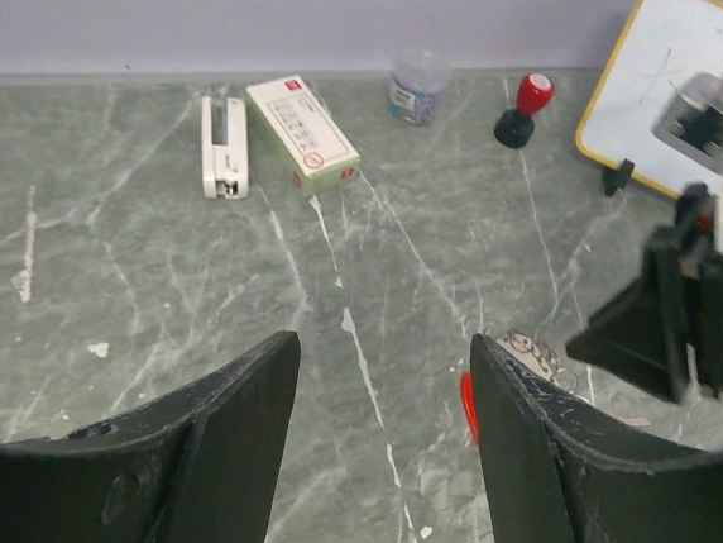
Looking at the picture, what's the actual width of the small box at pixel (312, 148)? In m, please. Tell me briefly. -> Close to 0.059 metres.
